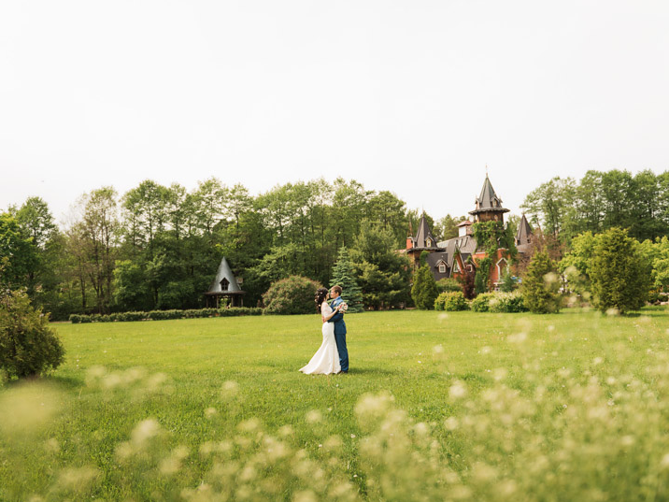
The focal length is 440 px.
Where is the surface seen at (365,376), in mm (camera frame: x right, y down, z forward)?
(657, 2641, 9247)

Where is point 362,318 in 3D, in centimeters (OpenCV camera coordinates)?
(182, 446, 2908)

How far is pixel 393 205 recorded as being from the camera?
210 feet

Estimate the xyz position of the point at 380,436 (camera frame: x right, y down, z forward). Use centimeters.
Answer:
(29, 117, 277)

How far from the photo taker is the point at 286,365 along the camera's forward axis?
1093 centimetres

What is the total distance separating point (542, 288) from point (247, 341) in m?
18.1

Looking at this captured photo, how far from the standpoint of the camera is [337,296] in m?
9.99

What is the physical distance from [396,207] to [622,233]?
44.9m

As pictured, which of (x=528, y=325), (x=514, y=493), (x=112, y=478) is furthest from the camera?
(x=112, y=478)

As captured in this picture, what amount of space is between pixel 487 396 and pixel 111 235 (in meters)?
48.8

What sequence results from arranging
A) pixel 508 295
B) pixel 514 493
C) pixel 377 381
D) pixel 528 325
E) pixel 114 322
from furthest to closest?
pixel 114 322
pixel 508 295
pixel 377 381
pixel 528 325
pixel 514 493

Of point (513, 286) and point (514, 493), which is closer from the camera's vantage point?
point (514, 493)

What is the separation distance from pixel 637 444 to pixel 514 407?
68 cm

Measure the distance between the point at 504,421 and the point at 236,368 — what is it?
903 cm

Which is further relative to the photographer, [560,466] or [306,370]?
[306,370]

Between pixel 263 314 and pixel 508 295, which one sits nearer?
pixel 508 295

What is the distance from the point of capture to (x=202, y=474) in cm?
456

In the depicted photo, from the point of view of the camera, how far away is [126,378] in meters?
4.07

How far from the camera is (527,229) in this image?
60.5 m

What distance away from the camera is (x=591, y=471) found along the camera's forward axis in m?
1.62

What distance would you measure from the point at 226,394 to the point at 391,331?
39.1 feet

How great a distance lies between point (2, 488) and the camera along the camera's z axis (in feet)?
14.4

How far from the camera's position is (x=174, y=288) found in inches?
1686
